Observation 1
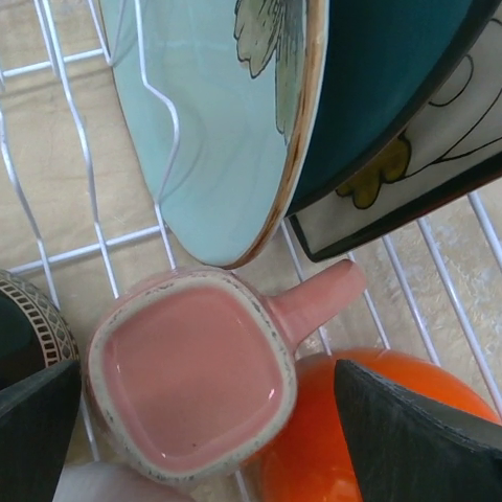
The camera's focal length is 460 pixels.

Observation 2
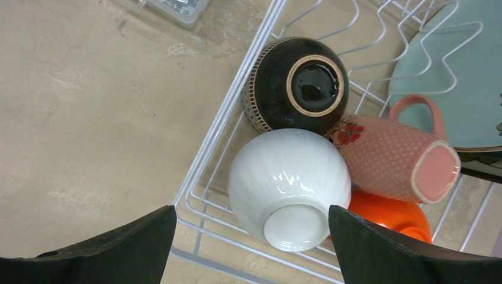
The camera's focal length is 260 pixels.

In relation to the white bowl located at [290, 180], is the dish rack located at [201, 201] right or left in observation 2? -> left
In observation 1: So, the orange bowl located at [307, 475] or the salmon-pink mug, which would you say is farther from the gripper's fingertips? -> the orange bowl
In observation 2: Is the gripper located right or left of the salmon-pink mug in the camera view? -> left
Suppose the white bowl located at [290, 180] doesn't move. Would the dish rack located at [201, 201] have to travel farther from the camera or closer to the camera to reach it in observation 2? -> closer
